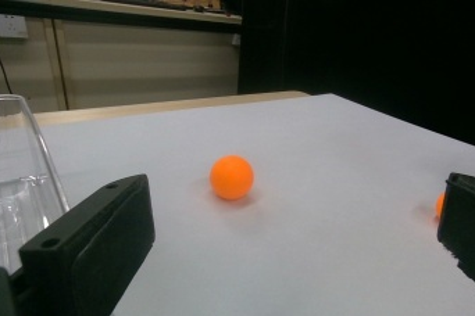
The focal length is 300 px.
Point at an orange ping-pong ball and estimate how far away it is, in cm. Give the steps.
Position in the image: (231, 173)
Edges: (210, 177), (253, 177)
Size in pixels = 253 − 210 = 43 px
True size ≈ 3.8 cm
Depth = focal length × true size ÷ size in pixels = 300 × 3.8 ÷ 43 = 26.5 cm
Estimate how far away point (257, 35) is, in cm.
142.9
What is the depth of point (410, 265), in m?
0.238
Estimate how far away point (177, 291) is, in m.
0.185
